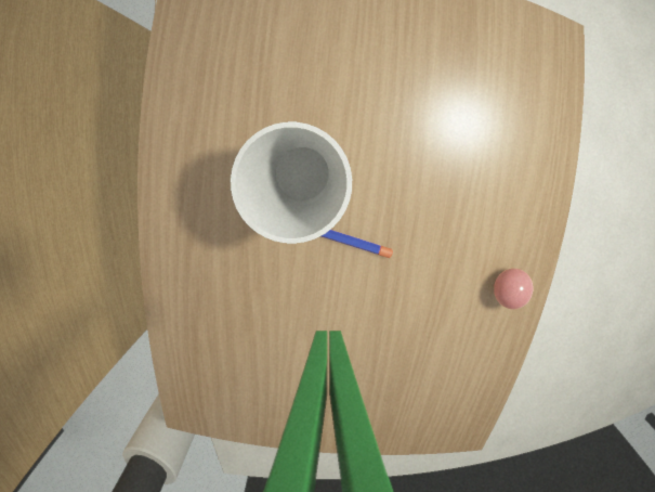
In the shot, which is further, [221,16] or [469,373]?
[469,373]

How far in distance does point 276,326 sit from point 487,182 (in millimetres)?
245

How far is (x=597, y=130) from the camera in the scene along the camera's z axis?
0.268 m

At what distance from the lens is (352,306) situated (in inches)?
12.56

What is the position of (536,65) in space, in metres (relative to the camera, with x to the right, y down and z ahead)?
(0.202, -0.174, 0.252)

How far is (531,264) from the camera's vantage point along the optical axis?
1.007 ft

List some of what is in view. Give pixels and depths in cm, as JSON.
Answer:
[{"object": "pencil", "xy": [358, 243], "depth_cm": 29.4}, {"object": "cup", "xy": [291, 182], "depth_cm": 28.4}, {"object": "ball", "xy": [513, 288], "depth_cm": 27.6}]

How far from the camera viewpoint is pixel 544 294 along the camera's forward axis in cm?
31.6

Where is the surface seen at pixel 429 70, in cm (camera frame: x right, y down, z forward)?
(8.8, -15.2, 25.9)

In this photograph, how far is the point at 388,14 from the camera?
9.65 inches

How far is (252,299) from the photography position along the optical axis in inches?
12.52

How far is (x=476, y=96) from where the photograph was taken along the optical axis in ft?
0.866

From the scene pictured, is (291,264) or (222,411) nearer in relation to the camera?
(291,264)

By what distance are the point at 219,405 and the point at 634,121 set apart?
1.965 ft

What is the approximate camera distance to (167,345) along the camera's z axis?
1.100ft

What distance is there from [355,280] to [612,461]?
739 millimetres

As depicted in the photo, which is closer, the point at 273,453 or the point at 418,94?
the point at 418,94

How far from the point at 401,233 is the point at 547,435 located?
41.2 cm
